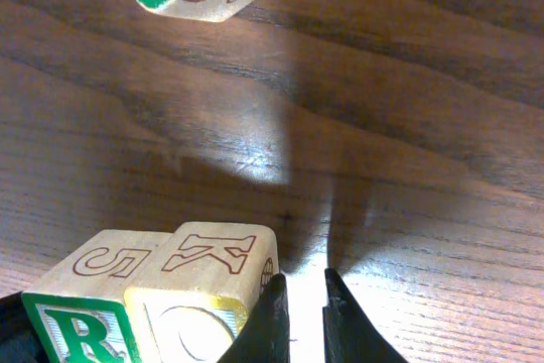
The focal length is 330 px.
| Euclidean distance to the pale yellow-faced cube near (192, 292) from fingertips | 3.2 cm |
